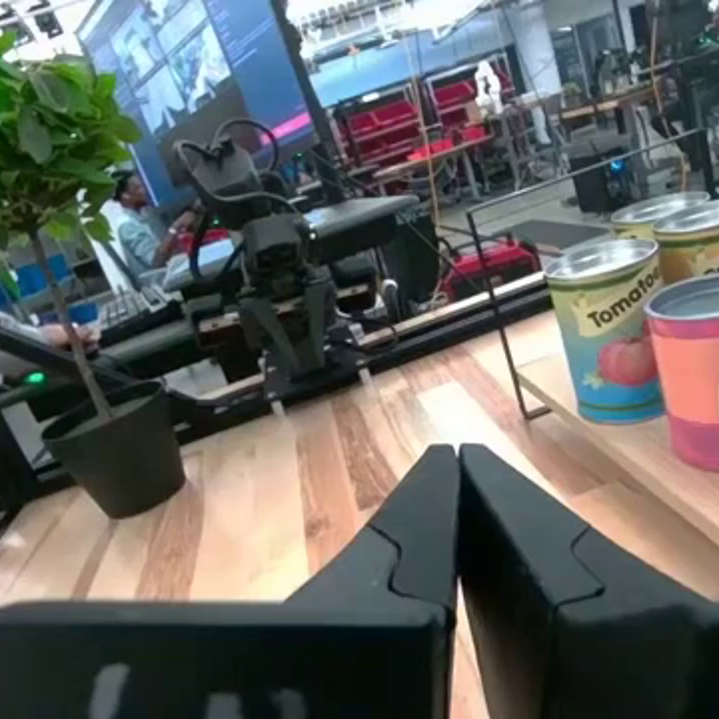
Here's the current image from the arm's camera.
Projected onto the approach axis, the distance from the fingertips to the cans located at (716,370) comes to nineteen centimetres.
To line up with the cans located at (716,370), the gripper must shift right.
